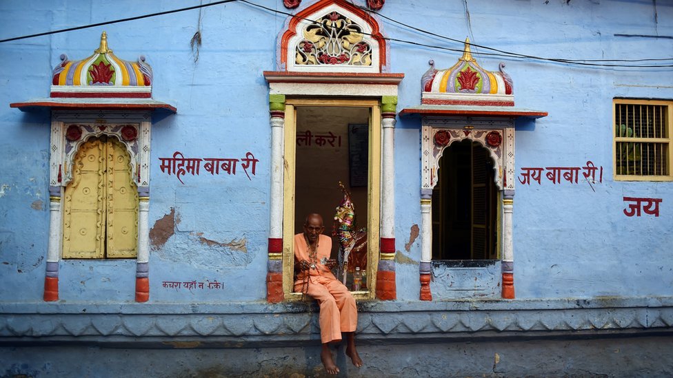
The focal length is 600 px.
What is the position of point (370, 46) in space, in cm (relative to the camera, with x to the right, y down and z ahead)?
(33, -139, 584)

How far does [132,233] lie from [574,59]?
4719 millimetres

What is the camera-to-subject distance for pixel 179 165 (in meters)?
5.69

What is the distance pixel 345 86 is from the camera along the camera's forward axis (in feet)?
18.7

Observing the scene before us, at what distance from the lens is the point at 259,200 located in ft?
18.8

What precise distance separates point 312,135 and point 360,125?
74cm

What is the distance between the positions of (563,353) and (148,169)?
4473 millimetres

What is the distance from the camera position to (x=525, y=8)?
6.04m

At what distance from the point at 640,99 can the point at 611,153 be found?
2.18 feet

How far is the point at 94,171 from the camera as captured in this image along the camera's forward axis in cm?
573

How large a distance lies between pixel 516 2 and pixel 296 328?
12.8 feet

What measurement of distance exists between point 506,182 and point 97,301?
4081mm

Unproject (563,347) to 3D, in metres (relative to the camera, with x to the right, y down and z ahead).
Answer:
(2.29, 1.60, 6.02)

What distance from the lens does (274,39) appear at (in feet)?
19.0

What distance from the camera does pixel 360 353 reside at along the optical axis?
5770mm

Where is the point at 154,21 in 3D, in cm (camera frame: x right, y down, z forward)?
(-174, -161, 573)

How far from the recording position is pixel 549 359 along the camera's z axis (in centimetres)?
600

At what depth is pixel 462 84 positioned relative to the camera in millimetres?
5867
